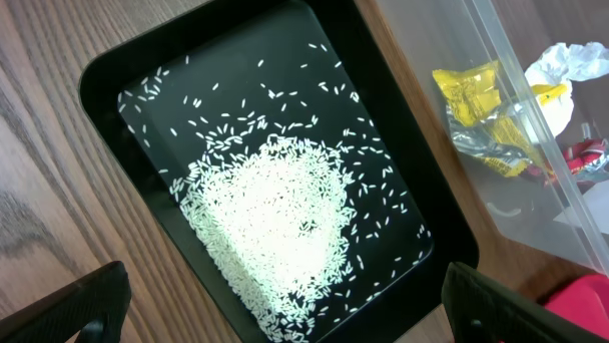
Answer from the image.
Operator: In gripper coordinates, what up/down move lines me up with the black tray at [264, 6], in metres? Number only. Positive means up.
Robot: 0.071
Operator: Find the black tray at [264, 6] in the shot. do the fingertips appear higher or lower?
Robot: Lower
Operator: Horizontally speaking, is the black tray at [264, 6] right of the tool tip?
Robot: Nope
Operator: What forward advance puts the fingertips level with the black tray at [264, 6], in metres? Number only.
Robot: 0.197
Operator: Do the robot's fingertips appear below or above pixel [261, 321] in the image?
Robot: Above
